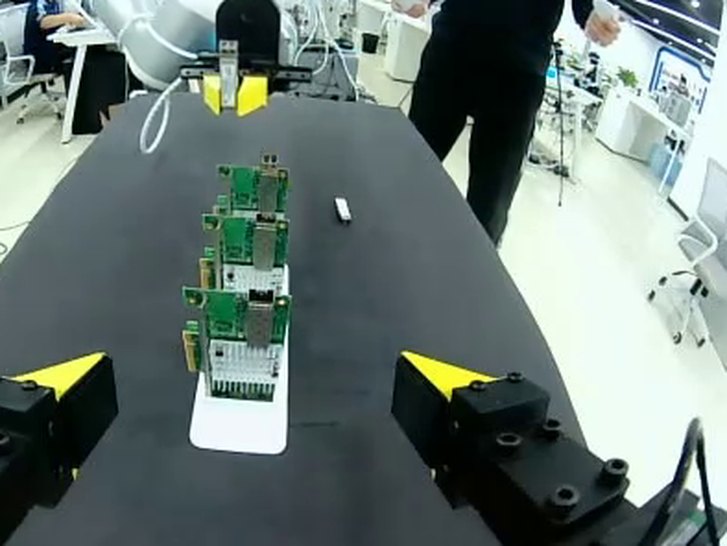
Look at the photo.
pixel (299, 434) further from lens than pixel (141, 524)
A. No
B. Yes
B
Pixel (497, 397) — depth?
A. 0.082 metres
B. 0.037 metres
A
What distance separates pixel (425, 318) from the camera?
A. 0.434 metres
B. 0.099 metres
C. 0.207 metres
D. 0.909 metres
A
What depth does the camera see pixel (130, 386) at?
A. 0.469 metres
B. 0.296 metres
B
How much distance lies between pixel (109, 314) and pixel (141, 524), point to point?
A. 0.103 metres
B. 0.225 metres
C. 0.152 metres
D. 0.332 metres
B
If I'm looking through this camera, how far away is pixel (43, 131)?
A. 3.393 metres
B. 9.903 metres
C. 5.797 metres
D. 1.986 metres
D
